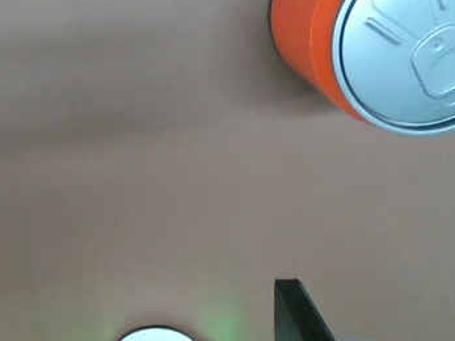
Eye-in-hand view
Need the vertical delta between the gripper's pointing axis and the orange can in end-effector coordinates. No need to be exact.
=> Around 95 millimetres up, I think.
How far apart sideways are the gripper tips and the orange can, and in what direction? No need to be exact.
=> Roughly 212 millimetres to the right for the orange can.
Tell me how much farther the gripper must advance to line up with the orange can. No need to be exact.
=> 250 millimetres in the pointing direction.
